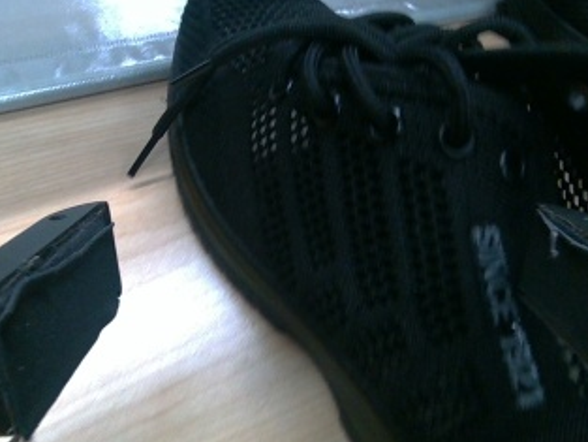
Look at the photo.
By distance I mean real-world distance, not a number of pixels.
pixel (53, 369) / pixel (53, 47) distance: 196 millimeters
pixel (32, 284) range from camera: 62 millimeters
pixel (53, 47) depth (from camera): 206 millimeters
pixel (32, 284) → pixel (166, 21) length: 210 millimeters
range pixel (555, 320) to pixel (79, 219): 93 millimeters
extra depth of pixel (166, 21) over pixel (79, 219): 151 millimeters
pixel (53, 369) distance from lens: 68 millimeters
